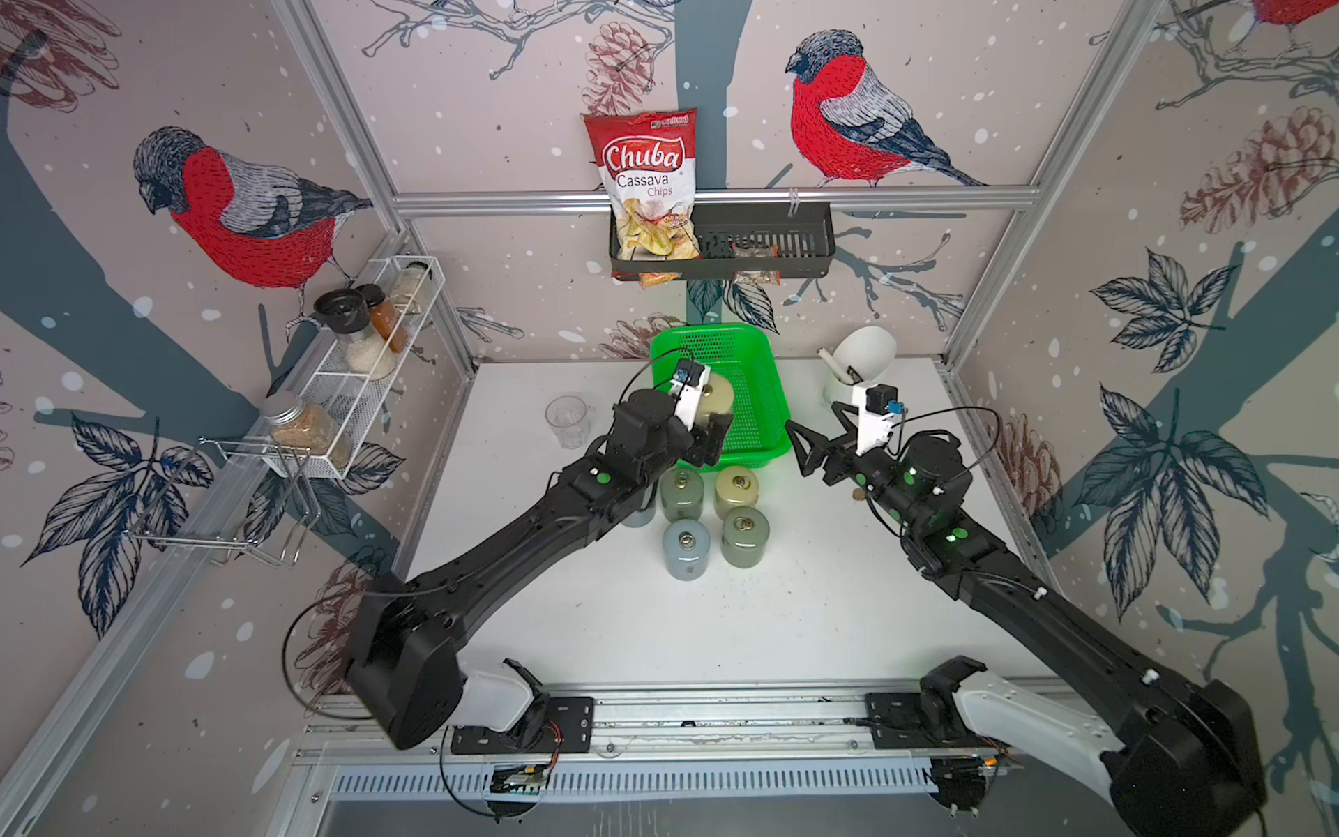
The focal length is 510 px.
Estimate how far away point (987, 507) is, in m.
0.99
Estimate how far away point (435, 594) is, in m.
0.43
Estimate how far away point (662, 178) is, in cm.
84.1
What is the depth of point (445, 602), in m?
0.44
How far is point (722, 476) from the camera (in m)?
0.92
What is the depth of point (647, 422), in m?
0.57
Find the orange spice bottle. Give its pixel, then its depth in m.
(385, 317), 0.766 m
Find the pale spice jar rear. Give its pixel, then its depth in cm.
(412, 285), 86.1 cm
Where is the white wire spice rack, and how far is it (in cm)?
(340, 392), 76.1 cm
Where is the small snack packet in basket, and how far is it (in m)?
(754, 275), 0.905 m
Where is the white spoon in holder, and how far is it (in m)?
(822, 352), 1.040 m
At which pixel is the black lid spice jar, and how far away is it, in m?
(346, 311), 0.694 m
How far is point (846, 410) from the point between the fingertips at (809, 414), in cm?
5.6
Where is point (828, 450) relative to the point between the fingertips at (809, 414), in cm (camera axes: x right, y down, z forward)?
0.3, 4.5, -8.6
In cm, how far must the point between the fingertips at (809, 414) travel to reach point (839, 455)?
10.9
